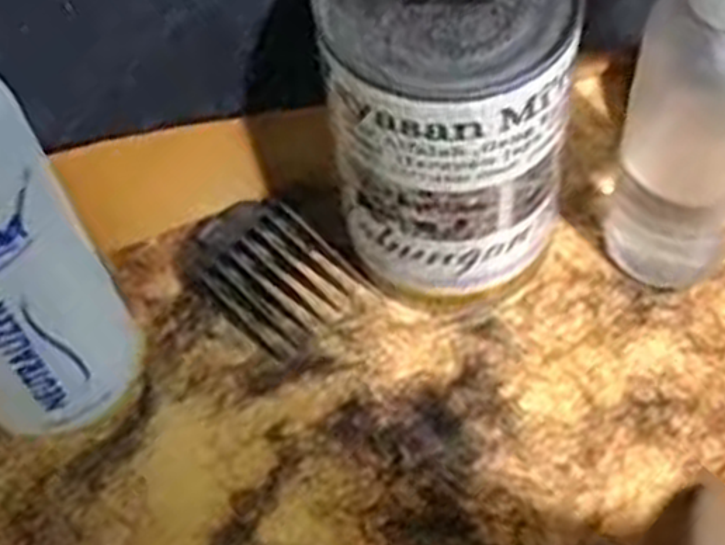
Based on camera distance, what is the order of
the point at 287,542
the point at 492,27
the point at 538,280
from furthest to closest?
1. the point at 538,280
2. the point at 287,542
3. the point at 492,27

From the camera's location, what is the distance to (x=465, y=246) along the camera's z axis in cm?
39.8

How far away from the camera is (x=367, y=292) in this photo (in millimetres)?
449

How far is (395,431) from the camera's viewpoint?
0.418m

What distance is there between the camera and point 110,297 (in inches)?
16.13

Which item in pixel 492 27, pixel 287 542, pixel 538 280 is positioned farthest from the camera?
pixel 538 280

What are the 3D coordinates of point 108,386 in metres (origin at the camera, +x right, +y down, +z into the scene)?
(-0.092, 0.042, 0.413)

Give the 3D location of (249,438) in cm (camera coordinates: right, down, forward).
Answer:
(-4.2, 6.2, 42.2)

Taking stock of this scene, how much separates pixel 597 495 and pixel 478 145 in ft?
0.473

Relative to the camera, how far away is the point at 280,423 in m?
0.424

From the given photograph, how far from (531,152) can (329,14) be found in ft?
0.270

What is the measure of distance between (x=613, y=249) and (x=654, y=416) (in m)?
0.071

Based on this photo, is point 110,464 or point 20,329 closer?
point 20,329

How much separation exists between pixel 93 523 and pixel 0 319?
100 millimetres

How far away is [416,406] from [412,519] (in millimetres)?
43

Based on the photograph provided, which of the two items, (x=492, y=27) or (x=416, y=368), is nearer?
(x=492, y=27)

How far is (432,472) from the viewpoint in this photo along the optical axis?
1.344 ft

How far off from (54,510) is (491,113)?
21.7cm

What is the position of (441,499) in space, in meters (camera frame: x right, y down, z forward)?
(0.029, 0.082, 0.405)

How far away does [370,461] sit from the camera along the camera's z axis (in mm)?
413

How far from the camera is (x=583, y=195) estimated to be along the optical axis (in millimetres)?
472

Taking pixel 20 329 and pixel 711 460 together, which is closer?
pixel 20 329

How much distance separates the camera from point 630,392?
1.384 ft
